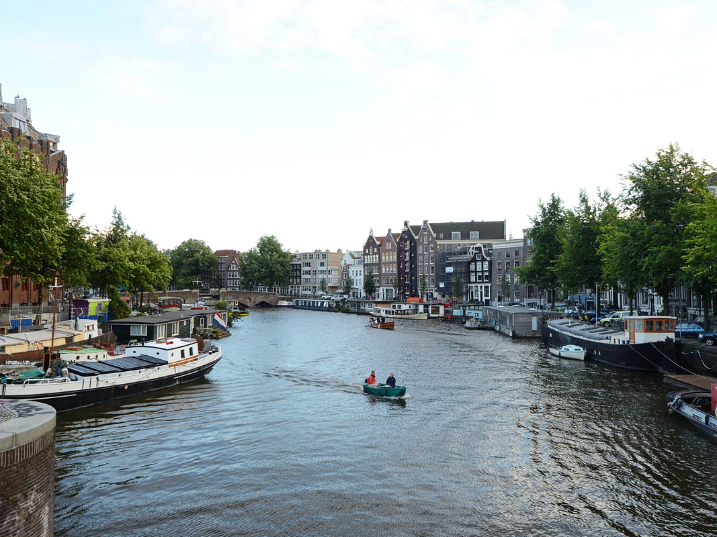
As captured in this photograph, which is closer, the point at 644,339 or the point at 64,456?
the point at 64,456

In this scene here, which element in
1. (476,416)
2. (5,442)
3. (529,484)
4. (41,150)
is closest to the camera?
(5,442)

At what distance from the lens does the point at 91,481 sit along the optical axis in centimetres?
1977

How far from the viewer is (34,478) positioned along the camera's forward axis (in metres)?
11.4

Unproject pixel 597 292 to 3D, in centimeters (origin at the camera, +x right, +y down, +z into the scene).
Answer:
(3016, 303, 6544)

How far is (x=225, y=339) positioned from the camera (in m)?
70.3

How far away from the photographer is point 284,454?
22.9 metres

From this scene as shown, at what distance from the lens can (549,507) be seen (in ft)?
58.8

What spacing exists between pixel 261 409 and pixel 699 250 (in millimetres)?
33425

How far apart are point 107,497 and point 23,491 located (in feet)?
27.0

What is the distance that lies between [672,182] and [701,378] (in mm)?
24836

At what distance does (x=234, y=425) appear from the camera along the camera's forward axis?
27.3 metres

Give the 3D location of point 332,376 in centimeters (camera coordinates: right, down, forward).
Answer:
(-203, 862, 4159)

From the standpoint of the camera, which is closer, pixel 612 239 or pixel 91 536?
pixel 91 536

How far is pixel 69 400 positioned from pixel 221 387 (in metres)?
10.6

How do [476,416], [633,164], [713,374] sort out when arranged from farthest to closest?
[633,164]
[713,374]
[476,416]

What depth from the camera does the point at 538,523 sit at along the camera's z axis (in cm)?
1674

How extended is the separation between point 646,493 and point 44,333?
1653 inches

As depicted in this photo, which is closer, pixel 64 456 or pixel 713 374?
pixel 64 456

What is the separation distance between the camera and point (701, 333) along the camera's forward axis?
4308cm

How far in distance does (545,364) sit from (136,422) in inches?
1372

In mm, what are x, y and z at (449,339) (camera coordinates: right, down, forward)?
(11856, 9288, 67356)

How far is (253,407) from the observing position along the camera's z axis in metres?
31.2
